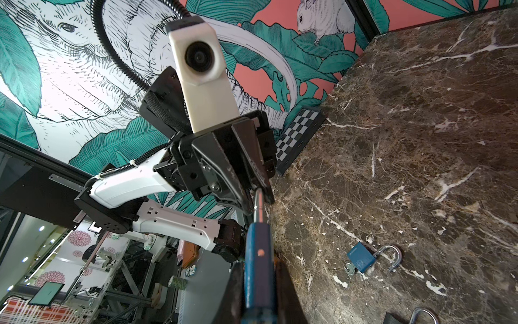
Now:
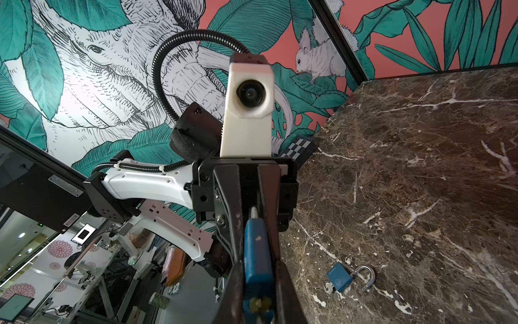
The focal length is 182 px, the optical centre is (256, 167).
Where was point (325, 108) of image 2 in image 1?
[332, 73]
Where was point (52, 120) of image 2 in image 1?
[37, 115]
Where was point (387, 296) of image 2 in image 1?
[417, 276]
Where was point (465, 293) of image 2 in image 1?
[512, 272]
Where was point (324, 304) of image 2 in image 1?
[345, 284]
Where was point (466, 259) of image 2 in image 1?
[512, 235]
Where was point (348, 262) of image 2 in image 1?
[370, 241]
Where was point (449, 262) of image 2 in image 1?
[491, 239]
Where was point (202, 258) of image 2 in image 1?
[213, 245]
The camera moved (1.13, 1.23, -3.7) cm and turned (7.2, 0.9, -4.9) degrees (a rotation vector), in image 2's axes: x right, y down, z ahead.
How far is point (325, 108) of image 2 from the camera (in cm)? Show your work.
Match in image 1: (332, 73)
Lens distortion: small, but non-square pixels can throw off triangulation
Estimated depth ~ 77.9 cm
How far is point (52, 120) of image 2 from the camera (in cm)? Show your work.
Match in image 1: (37, 115)
Lens distortion: small
Corrected for the turn = (37, 115) rotated by (-7.2, -0.9, 4.9) degrees = (42, 120)
Disparity in x = 42 - 52 = -10 px
Pixels from centre = 42 - 256 = -214 px
Depth = (focal length * move right - pixels from centre * move ahead) / disparity = (182 * 1.13 - (-214) * (-3.7)) / (-10) = (205.66 - 791.8) / (-10) = -586.14 / (-10) = 58.6 cm
